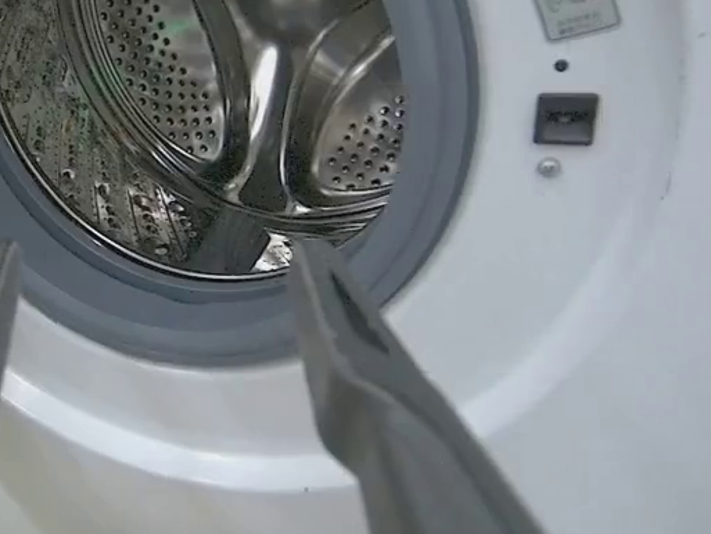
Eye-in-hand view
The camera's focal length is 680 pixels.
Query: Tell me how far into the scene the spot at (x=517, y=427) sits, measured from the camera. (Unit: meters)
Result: Looks like 0.378 m.
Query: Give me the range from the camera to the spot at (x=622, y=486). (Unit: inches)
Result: I'd say 15.1 in.
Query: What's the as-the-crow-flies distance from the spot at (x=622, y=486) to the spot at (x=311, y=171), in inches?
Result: 18.2 in
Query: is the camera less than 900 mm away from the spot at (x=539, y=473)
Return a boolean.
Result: True
